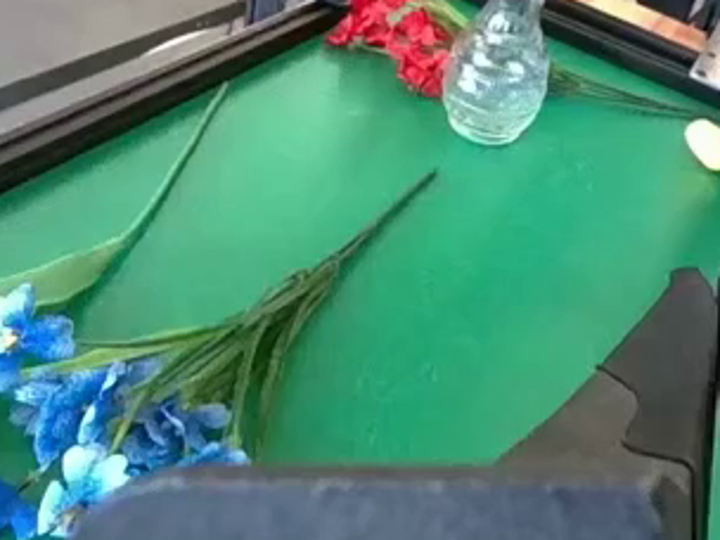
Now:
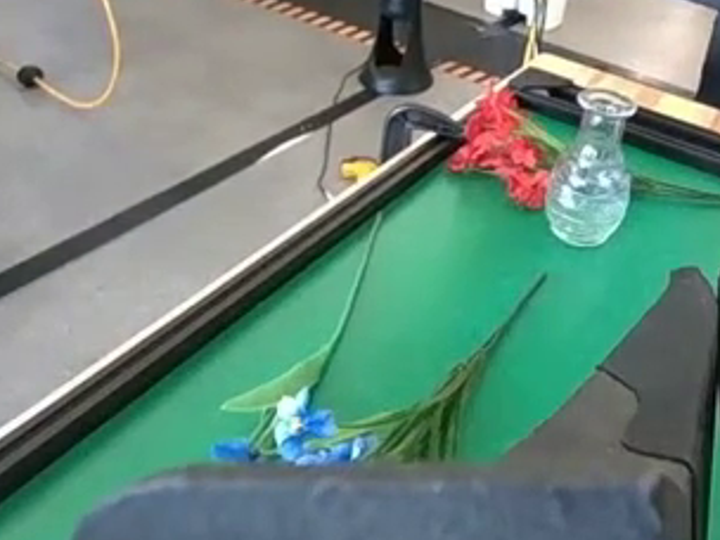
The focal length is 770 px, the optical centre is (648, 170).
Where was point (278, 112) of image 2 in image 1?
[170, 4]
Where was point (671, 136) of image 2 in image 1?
[604, 32]
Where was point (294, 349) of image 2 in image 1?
[73, 237]
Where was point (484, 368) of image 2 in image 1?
[338, 279]
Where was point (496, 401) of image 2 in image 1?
[348, 321]
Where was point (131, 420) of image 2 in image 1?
out of view
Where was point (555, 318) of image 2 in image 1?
[440, 224]
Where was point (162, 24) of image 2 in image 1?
out of view
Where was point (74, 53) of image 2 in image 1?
out of view
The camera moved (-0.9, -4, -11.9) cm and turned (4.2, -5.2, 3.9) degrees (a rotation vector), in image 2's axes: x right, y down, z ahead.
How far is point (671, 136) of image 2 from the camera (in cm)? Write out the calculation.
Match in image 1: (604, 32)
Lens distortion: small
Corrected for the turn = (604, 32) rotated by (-4.2, 5.2, -3.9) degrees = (667, 91)
Parallax in y = 91 - 136 = -45 px
Pixels from centre = 91 - 170 = -79 px
Depth = (focal length * move down - pixels from centre * move ahead) / parallax = (770 * (-4) - (-79) * (-11.9)) / (-45) = (-3080 - 940.1) / (-45) = -4020.1 / (-45) = 89.3 cm
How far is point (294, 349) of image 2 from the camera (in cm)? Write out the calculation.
Match in image 1: (73, 237)
Lens distortion: too large to triangulate
Depth: about 51.9 cm
